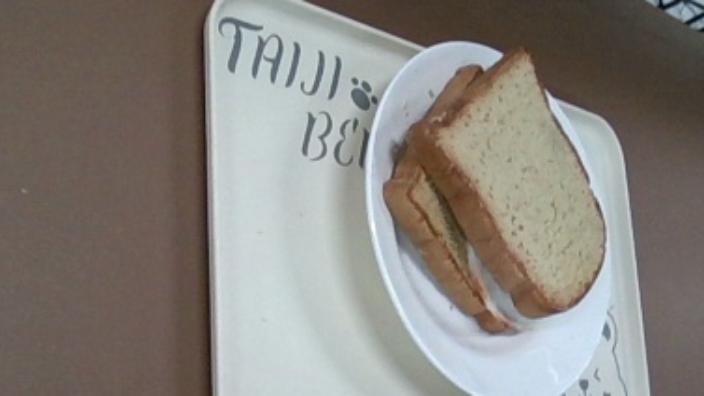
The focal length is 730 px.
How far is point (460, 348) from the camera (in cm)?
41.9
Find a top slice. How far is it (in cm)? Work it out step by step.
Position in the image: (510, 176)
Opposite edges: (467, 97), (586, 292)
Size in pixels = sqrt((586 - 467)^2 + (292 - 97)^2) = 228 px
True size: about 13.8 cm
Depth = focal length * true size / size in pixels = 730 * 13.8 / 228 = 44.2 cm
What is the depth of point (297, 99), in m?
0.394
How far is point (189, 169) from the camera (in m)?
0.347
